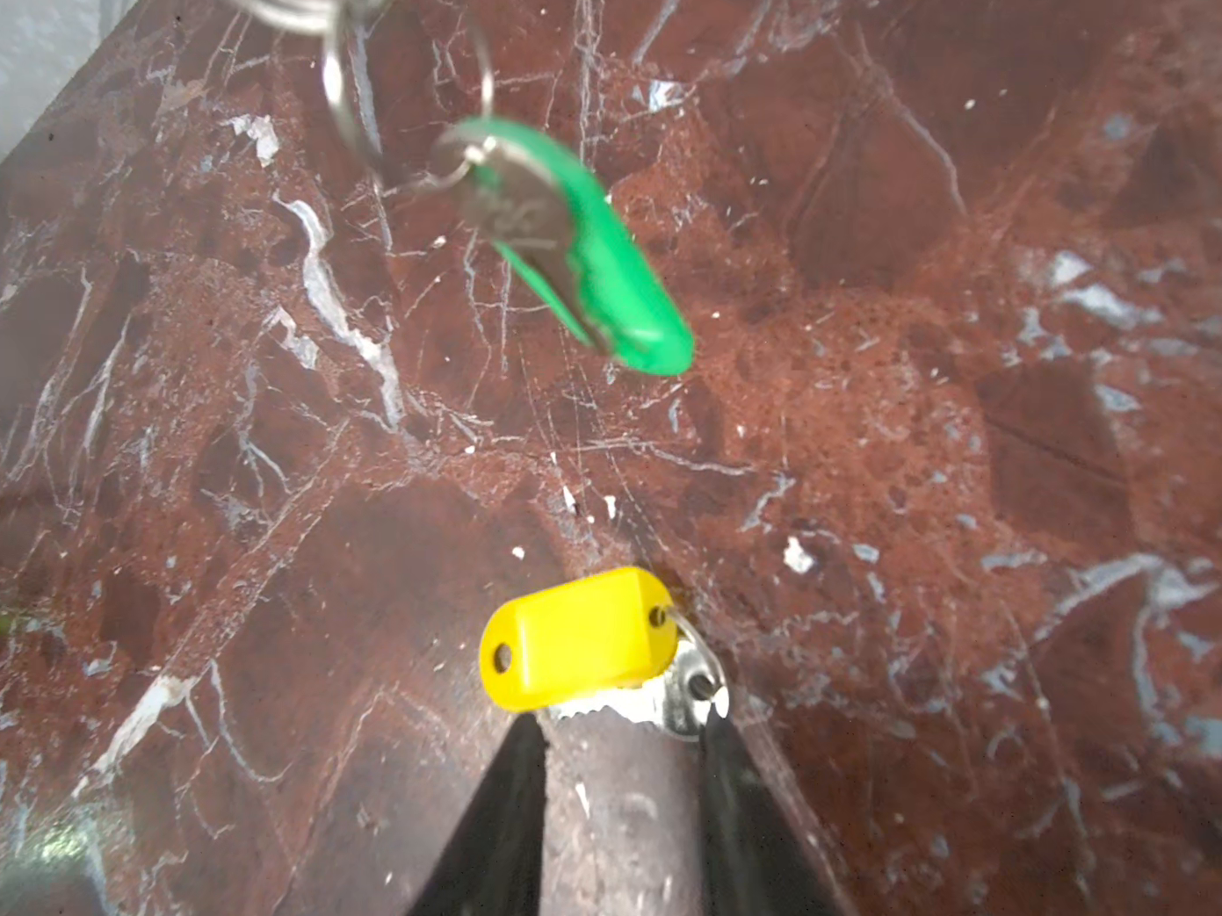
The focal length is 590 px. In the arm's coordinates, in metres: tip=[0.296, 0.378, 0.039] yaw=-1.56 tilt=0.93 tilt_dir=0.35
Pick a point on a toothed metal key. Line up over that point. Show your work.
Toothed metal key: pixel (673, 693)
Spot straight below the gripper: (664, 725)
Error right in the image: about 0.002 m
Error up in the image: about 0.006 m
Image right, in the arm's axes = (cos(yaw), sin(yaw)) = (cos(-1.56), sin(-1.56)) = (0.011, -1.000)
Image up, in the arm's axes = (-sin(yaw), cos(yaw)) = (1.000, 0.011)
Move = error right * image right + error up * image up = 0.002 * (0.011, -1.000) + 0.006 * (1.000, 0.011) = (0.006, -0.002) m
Goal = tip + move = (0.296, 0.378) + (0.006, -0.002) = (0.302, 0.376) m
Length of the move = sqrt(0.006^2 + (-0.002)^2) = 0.006 m
Lined up before the move (within 0.02 m)? 0.006 < 0.02, so yes
